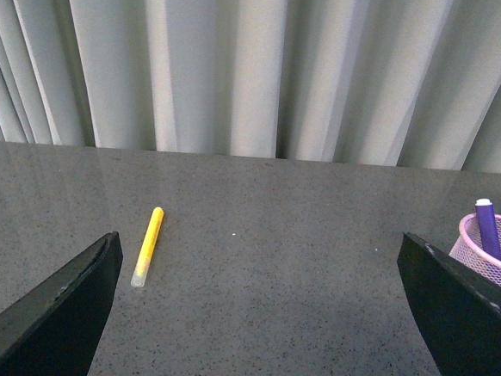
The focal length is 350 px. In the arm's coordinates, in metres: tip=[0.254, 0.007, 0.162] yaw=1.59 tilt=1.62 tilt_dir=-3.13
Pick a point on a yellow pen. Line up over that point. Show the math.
Yellow pen: at (144, 260)
Going straight down, the gripper lands: below the image
Gap right in the image ≈ -0.099 m
Gap up in the image ≈ 0.241 m
Image right, in the arm's axes = (cos(yaw), sin(yaw)) = (cos(1.59), sin(1.59)) = (-0.019, 1.000)
Image up, in the arm's axes = (-sin(yaw), cos(yaw)) = (-1.000, -0.019)
Move = gap right * image right + gap up * image up = -0.099 * (-0.019, 1.000) + 0.241 * (-1.000, -0.019) = (-0.239, -0.104) m
New position = tip + move = (0.254, 0.007) + (-0.239, -0.104) = (0.015, -0.097) m
Distance to move = sqrt((-0.239)^2 + (-0.104)^2) = 0.261 m
Lined up before the move (within 0.02 m)? 0.261 >= 0.02, so no
